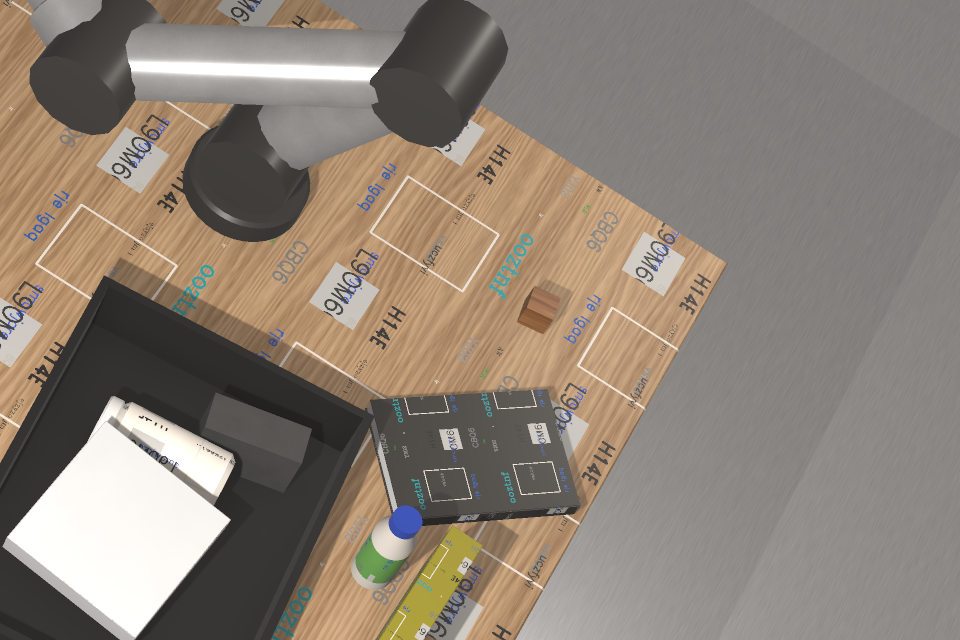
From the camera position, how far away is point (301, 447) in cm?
307.5

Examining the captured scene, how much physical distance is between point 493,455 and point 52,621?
19.83 inches

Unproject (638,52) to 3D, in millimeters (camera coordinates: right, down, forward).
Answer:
(231, -390, 4592)

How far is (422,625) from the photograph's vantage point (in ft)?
9.813

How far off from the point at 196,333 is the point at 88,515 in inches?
9.46

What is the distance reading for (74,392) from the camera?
10.150ft

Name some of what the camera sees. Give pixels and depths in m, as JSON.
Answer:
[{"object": "book", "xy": [473, 456], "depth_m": 3.196}, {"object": "box", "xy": [116, 533], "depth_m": 2.949}]

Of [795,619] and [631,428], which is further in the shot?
[795,619]

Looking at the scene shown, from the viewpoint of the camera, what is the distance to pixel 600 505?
13.675ft

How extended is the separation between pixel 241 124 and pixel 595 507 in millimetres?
1161

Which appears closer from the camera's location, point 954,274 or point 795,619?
point 795,619

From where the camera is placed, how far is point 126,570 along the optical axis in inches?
115.73

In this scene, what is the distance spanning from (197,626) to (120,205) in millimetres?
475

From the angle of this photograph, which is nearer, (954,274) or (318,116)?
(318,116)

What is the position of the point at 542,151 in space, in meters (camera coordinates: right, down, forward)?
(0.069, -0.185, 3.451)

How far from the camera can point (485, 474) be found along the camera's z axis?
319.0 cm

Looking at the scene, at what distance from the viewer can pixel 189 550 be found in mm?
2962

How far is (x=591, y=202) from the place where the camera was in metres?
3.438
